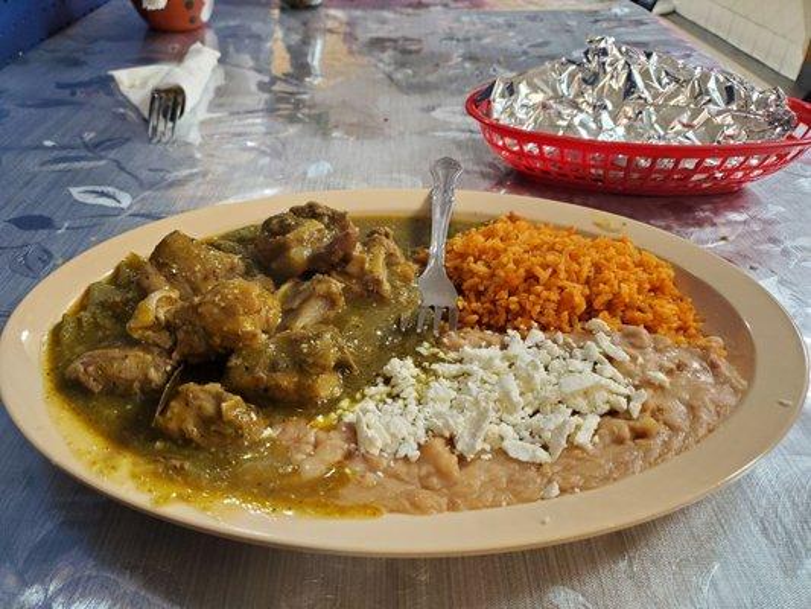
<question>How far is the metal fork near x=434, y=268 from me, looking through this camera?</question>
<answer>60.8 centimetres, roughly.</answer>
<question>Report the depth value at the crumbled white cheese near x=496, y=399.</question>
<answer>I'd say 50.4 centimetres.</answer>
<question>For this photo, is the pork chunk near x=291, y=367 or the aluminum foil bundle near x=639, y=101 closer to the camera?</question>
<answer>The pork chunk is closer.</answer>
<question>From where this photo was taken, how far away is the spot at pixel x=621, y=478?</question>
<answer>Close to 47.0 centimetres.</answer>
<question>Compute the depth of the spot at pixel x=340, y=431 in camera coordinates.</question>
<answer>The depth is 49.7 centimetres.</answer>
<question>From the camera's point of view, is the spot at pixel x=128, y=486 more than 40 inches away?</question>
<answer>no</answer>
